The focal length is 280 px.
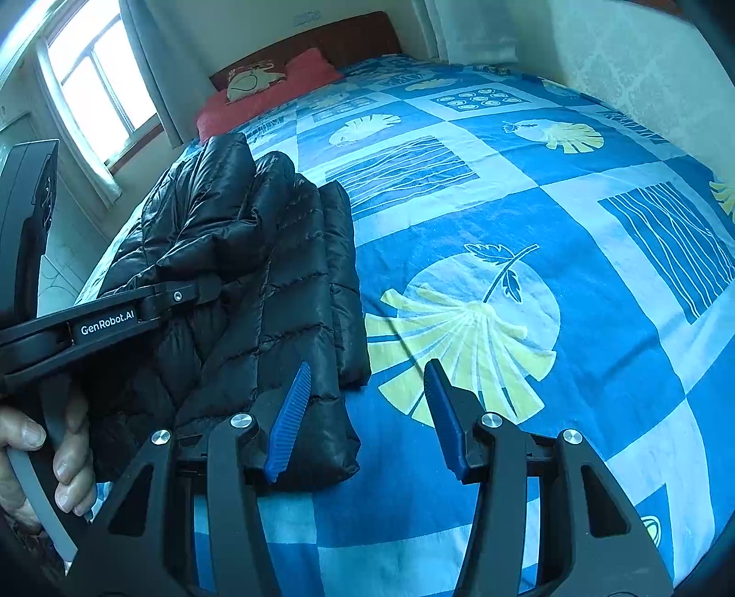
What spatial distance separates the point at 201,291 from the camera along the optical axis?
0.481 feet

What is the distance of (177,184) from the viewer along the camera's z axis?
20.6 centimetres

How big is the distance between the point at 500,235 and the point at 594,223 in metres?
0.093

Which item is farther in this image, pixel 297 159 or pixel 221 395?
pixel 297 159

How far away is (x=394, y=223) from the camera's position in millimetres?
252

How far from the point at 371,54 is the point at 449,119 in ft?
4.850

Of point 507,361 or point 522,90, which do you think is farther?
point 522,90

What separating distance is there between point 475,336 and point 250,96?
1.568m

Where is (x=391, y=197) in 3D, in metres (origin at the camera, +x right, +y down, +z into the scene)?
(0.023, -0.103, 0.280)

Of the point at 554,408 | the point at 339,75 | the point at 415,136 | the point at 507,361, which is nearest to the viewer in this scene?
the point at 554,408

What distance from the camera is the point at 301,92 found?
42.25 inches

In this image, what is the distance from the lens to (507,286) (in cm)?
17.7

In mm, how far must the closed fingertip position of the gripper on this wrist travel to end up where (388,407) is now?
38

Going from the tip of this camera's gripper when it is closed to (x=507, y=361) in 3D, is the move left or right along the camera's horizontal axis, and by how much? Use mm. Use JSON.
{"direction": "right", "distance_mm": 80}

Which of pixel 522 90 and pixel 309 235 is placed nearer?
pixel 309 235

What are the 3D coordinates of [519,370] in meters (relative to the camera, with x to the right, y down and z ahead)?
(0.087, 0.043, 0.143)

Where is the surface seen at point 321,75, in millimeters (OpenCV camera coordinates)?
(-235, -1113, 1091)

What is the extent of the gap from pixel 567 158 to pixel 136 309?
1.308ft

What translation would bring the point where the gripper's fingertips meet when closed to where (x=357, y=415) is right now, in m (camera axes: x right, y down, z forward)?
(-0.007, 0.033, 0.027)

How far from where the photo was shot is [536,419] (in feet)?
0.403

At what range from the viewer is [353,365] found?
0.152 meters

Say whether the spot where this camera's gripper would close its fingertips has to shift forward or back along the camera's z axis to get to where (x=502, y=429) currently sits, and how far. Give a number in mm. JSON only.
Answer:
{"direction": "back", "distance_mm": 61}

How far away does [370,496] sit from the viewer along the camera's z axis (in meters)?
0.123

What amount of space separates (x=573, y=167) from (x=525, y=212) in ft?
0.370

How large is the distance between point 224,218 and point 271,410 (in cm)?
13.5

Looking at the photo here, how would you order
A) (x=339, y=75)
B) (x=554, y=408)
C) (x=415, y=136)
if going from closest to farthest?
(x=554, y=408)
(x=415, y=136)
(x=339, y=75)

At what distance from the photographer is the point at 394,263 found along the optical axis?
0.724 ft
